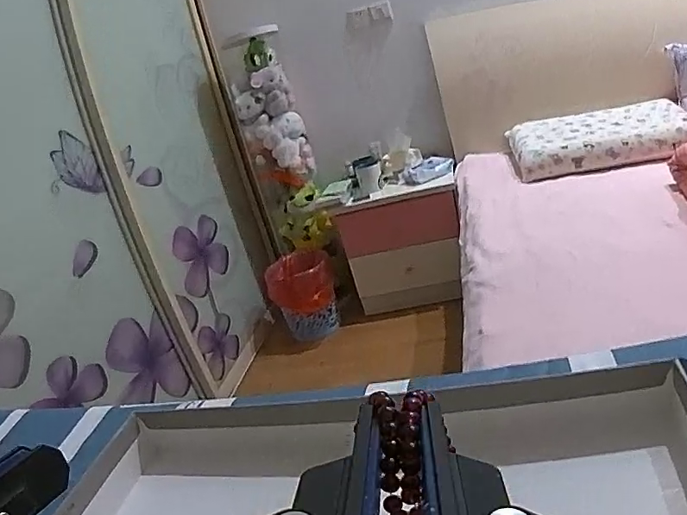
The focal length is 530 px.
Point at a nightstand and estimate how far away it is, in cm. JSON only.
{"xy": [398, 235], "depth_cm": 192.2}
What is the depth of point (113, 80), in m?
1.40
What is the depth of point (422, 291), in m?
2.00
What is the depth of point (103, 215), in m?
1.34
